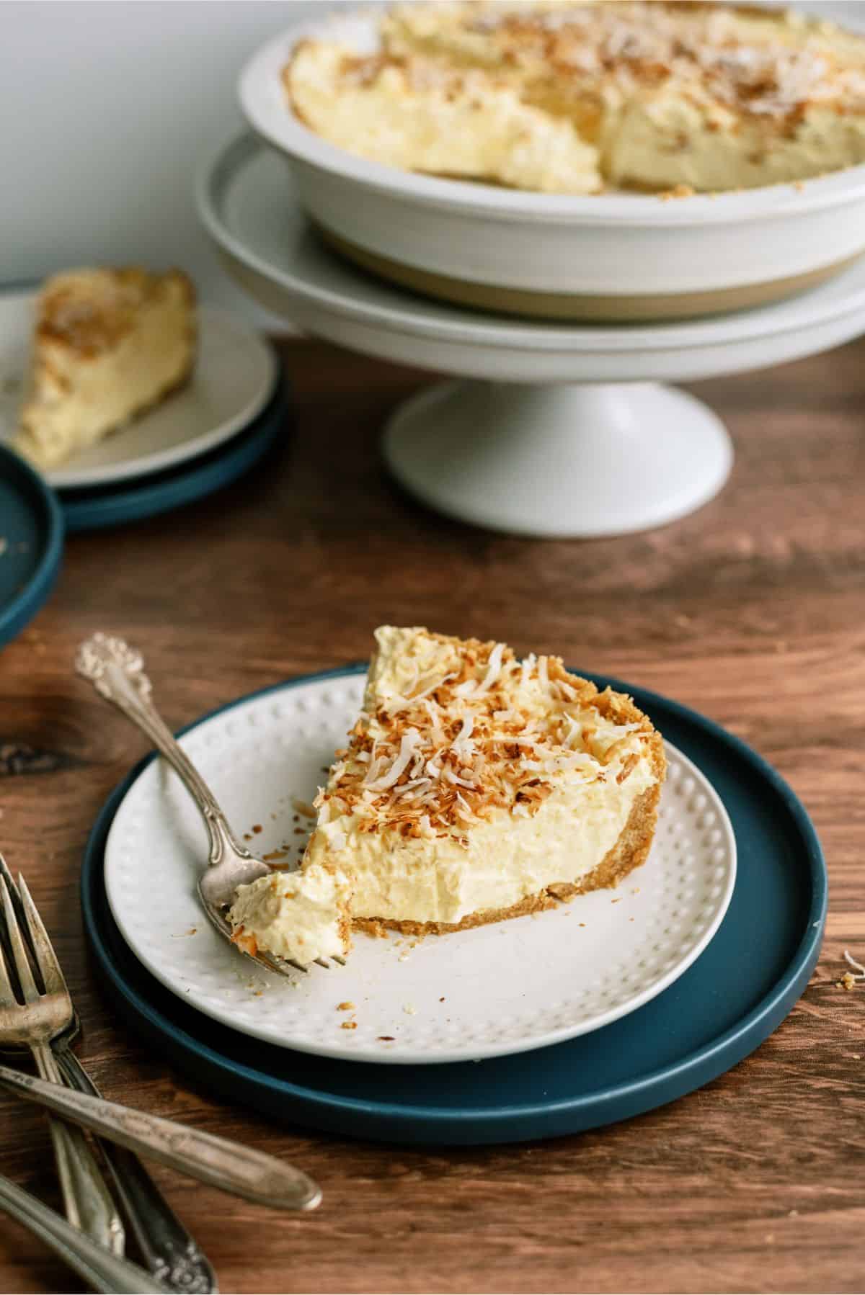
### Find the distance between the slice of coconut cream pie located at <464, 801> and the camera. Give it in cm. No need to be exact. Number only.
56

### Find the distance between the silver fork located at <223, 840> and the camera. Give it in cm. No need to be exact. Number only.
58

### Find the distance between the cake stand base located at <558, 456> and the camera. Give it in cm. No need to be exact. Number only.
80

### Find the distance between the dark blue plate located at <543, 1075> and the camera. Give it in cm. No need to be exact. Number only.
53

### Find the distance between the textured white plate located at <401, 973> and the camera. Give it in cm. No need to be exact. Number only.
55

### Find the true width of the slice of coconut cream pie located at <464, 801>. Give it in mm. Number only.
89

